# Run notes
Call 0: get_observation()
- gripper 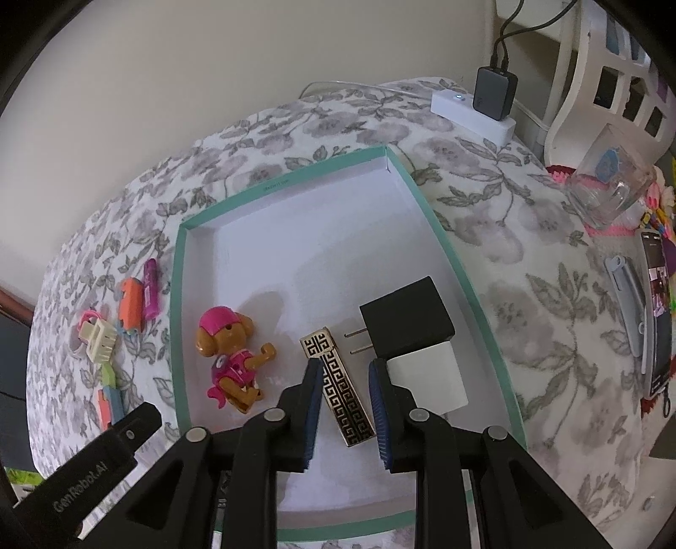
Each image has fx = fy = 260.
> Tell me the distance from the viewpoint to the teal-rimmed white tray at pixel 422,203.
19.0 centimetres
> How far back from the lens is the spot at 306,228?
23.0 centimetres
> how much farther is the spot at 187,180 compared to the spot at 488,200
10.1 centimetres
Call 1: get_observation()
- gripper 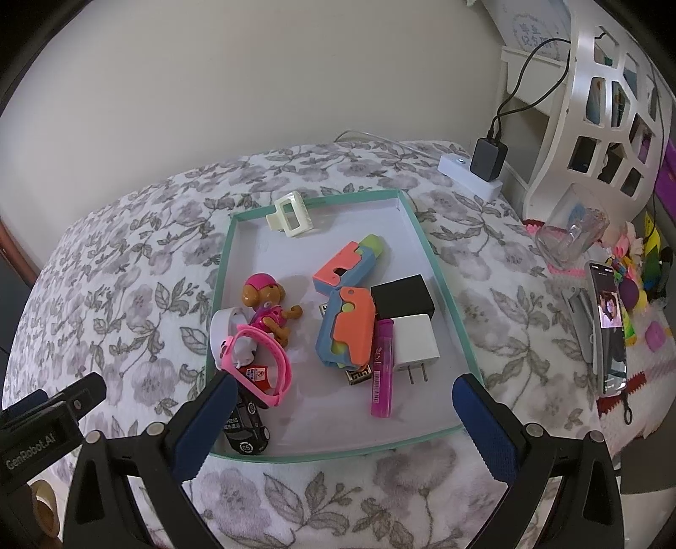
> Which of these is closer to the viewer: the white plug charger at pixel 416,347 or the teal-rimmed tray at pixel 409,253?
the white plug charger
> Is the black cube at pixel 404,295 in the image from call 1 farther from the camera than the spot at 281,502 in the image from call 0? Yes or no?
yes
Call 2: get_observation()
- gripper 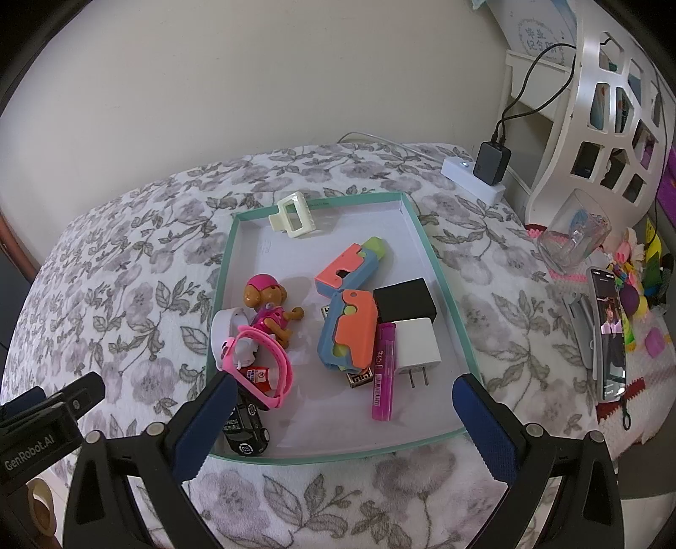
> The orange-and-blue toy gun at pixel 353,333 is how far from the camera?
20.7 centimetres
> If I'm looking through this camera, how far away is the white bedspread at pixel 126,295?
29.4 centimetres
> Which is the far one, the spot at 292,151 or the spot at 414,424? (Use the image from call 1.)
the spot at 292,151
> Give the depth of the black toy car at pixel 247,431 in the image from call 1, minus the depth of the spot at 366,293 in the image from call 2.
-5.0 centimetres
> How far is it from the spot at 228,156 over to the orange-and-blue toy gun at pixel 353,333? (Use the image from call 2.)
54.7 centimetres
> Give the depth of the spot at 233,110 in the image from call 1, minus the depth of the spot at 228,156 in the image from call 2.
-8.4 centimetres
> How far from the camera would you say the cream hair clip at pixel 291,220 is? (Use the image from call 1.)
31.5 centimetres
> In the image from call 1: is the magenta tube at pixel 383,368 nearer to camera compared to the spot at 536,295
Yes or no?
yes
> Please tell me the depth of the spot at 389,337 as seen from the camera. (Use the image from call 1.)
20.6 centimetres
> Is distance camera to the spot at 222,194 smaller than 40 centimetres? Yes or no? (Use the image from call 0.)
yes
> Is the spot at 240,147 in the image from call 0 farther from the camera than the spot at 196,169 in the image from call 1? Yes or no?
no
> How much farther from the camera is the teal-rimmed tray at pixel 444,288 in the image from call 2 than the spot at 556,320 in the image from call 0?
8.4 centimetres
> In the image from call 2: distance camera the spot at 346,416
20.4 centimetres
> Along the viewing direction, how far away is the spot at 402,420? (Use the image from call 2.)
19.8 centimetres
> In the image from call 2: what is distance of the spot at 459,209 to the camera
35.1 centimetres
